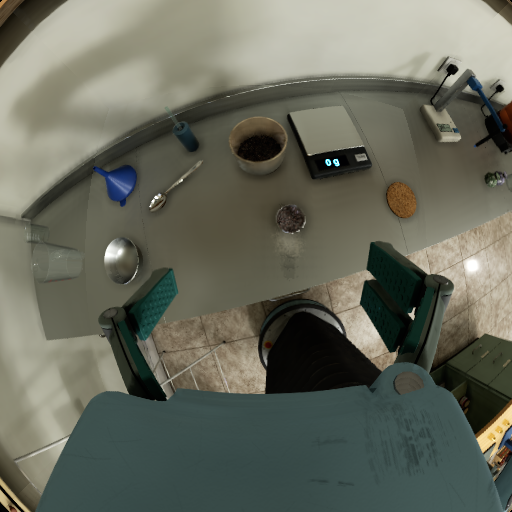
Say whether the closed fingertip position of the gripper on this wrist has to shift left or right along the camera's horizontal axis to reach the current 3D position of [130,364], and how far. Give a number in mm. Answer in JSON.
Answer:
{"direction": "left", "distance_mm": 51}

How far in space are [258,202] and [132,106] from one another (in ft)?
1.369

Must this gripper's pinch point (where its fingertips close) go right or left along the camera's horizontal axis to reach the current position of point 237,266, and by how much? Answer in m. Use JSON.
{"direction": "left", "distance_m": 0.051}

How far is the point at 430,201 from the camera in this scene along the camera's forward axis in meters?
0.467

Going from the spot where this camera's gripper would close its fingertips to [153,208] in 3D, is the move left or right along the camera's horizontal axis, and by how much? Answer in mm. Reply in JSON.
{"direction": "left", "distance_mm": 277}

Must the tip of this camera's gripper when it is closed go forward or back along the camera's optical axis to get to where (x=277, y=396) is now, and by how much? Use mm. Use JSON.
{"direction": "back", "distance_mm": 91}

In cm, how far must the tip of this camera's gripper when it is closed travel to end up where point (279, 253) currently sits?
36.7

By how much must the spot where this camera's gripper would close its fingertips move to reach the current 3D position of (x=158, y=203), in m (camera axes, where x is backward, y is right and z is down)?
(-0.390, -0.264, -0.151)

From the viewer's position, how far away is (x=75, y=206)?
0.551 meters

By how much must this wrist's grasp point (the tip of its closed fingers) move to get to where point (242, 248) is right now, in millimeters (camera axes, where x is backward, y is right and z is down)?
(-370, -40, -31)

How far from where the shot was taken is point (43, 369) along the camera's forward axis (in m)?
0.496

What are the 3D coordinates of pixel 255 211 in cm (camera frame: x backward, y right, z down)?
(-50.2, -0.1, -10.4)

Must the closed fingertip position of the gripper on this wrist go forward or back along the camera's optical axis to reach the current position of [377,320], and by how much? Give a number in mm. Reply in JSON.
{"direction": "back", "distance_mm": 24}

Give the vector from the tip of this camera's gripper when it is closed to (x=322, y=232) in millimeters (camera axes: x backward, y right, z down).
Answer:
(-358, 146, -68)

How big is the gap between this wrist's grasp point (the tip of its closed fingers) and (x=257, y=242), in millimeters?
371

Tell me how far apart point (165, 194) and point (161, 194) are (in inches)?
0.56

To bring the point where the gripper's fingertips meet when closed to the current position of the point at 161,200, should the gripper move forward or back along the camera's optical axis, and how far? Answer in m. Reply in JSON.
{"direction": "forward", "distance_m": 0.390}

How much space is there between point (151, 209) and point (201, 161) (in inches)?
7.10

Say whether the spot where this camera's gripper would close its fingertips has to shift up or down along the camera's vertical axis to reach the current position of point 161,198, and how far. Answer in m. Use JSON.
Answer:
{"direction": "up", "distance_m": 0.164}

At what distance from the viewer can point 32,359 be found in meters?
0.462
